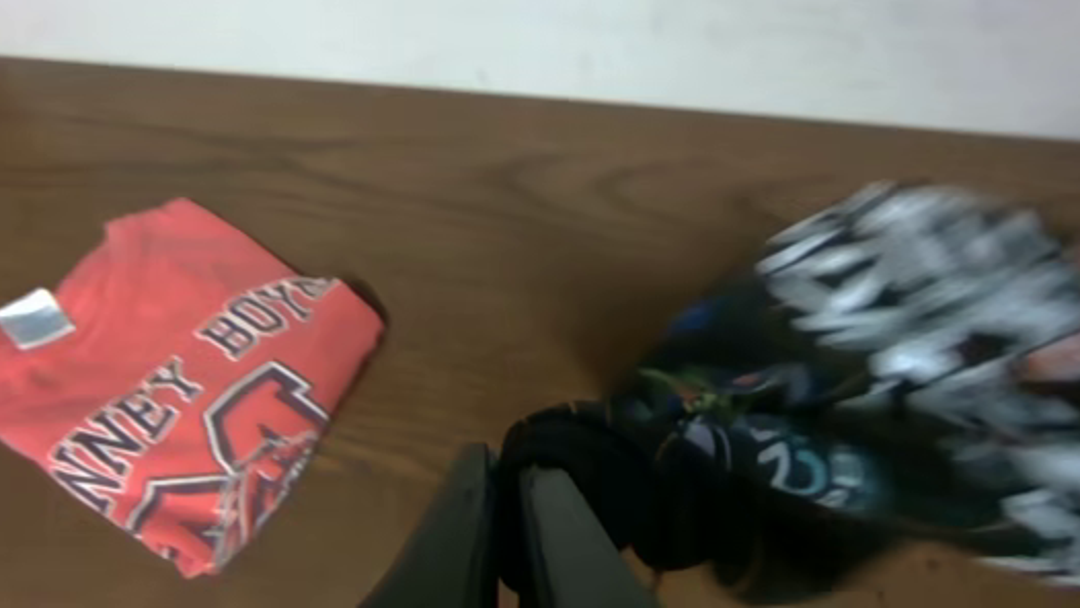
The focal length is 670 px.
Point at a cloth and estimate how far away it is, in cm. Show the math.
Pixel: (167, 409)
Endpoints: (64, 488), (243, 234)
Size in the image = √((243 − 64)² + (488 − 234)²) = 311 px
True size ≈ 20.2 cm
Depth = focal length × true size ÷ size in the image = 670 × 20.2 ÷ 311 = 43.5 cm
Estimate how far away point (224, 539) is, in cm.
37.2
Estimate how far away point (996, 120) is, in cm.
58.3
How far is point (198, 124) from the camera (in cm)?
59.8
